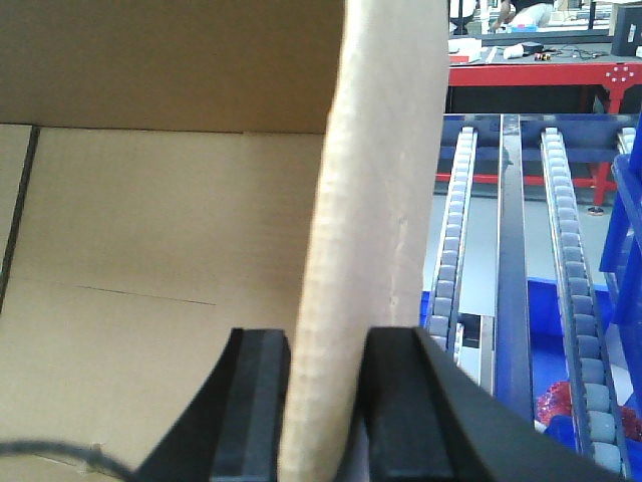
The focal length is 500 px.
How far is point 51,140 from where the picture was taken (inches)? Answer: approx. 16.0 inches
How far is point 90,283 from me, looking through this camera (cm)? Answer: approx. 37.4 centimetres
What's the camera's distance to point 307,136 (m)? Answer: approx. 0.343 metres
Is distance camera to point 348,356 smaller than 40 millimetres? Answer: no
